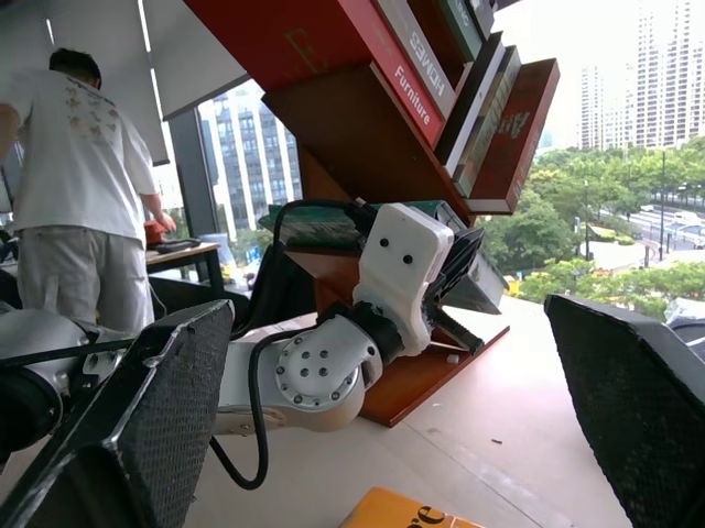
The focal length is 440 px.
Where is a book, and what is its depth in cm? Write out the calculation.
Location: (505, 167)
Opposite edges: (497, 129), (535, 145)
Apparent size = sqrt((535 - 497)^2 + (145 - 129)^2) = 41 px
Physical size: about 4.0 cm
Distance = focal length * physical size / apparent size = 440 * 4.0 / 41 = 42.9 cm
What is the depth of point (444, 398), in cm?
43.1
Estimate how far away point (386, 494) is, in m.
0.293
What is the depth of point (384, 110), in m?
0.356
